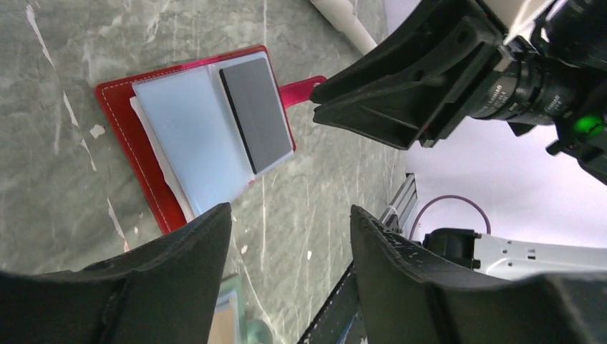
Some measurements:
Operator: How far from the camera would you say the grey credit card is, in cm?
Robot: 24.8
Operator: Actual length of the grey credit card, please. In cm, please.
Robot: 8.5
